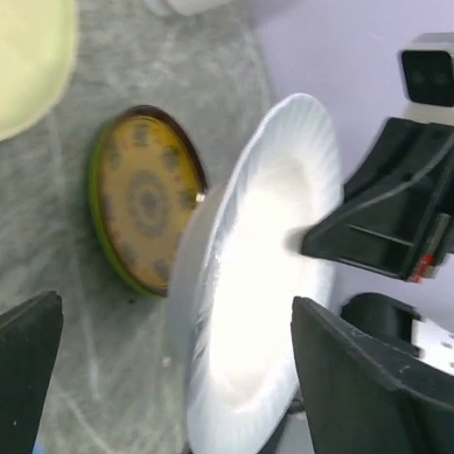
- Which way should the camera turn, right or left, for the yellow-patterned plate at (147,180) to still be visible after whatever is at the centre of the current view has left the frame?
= left
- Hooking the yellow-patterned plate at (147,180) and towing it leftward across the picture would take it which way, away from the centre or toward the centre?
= away from the centre
